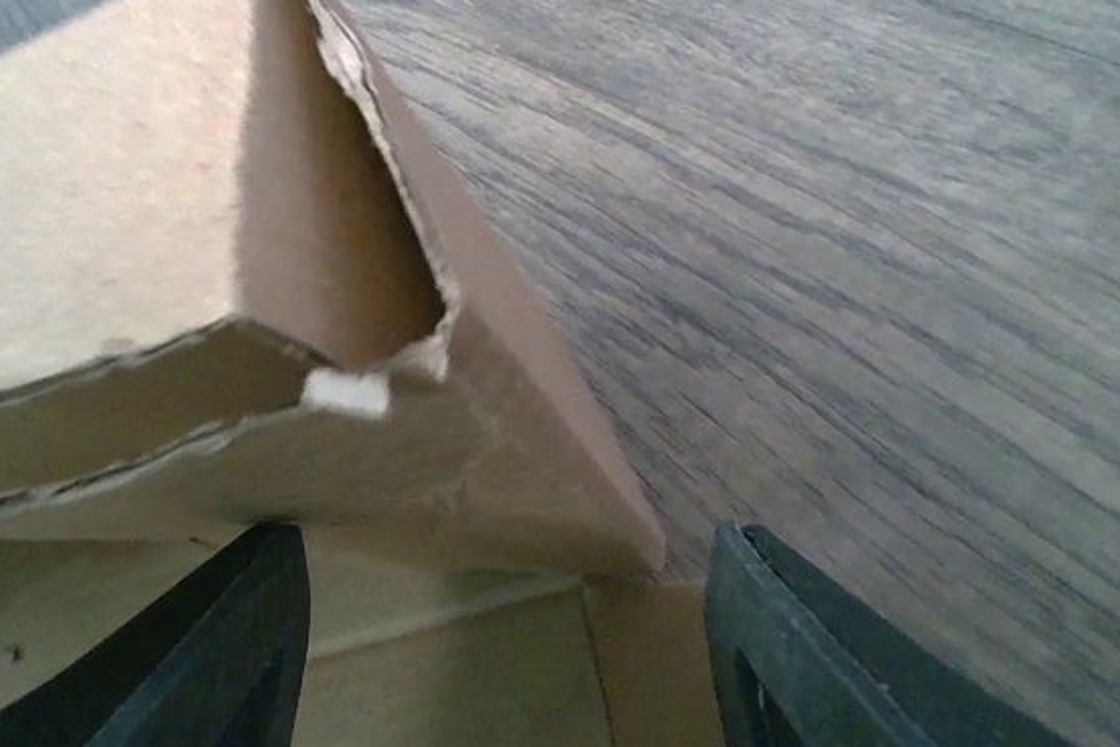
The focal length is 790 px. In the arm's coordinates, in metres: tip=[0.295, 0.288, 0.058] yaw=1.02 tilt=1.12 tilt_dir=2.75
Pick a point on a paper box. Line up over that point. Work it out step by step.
Paper box: pixel (179, 291)
Where the gripper would land: (506, 572)
Offset right in the picture ≈ -0.005 m
Offset up in the picture ≈ 0.002 m
Picture right, in the arm's axes = (cos(yaw), sin(yaw)) = (cos(1.02), sin(1.02)) = (0.523, 0.852)
Picture up, in the arm's axes = (-sin(yaw), cos(yaw)) = (-0.852, 0.523)
Move = offset right × picture right + offset up × picture up = -0.005 × (0.523, 0.852) + 0.002 × (-0.852, 0.523) = (-0.004, -0.003) m
Goal = tip + move = (0.295, 0.288) + (-0.004, -0.003) = (0.291, 0.285) m
Distance to move = √((-0.004)² + (-0.003)²) = 0.005 m
Lined up already (within 0.02 m)? 0.005 < 0.02, so yes
